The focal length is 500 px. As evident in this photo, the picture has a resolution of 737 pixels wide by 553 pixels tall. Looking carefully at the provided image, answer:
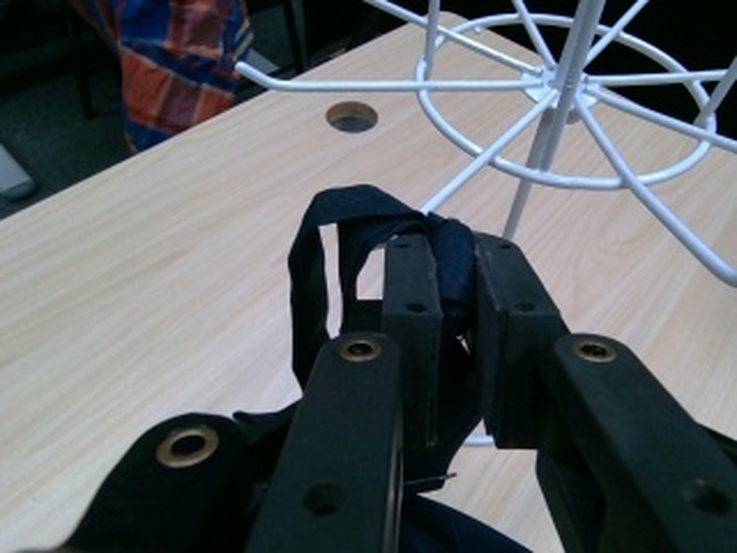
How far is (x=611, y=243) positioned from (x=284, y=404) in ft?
0.936

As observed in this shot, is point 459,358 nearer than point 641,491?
No

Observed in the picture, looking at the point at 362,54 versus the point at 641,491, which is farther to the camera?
the point at 362,54

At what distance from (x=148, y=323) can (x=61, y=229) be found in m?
0.114

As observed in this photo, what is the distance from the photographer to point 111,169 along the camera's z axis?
0.427m

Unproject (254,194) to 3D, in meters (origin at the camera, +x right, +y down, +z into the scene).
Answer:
(-0.091, -0.066, 0.414)

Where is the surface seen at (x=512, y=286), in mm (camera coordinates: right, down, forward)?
(26, 2, 89)

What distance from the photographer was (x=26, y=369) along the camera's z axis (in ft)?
1.049

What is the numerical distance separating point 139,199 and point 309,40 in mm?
1069

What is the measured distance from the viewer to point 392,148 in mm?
456

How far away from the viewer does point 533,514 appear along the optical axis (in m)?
0.272

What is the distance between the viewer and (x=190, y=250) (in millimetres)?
378

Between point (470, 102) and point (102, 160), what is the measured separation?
1.161 m

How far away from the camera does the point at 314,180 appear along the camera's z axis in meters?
0.426

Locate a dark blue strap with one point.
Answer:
[360,203]

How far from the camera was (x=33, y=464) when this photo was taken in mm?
287

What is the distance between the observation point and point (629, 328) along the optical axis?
1.137 feet

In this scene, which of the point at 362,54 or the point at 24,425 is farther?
the point at 362,54
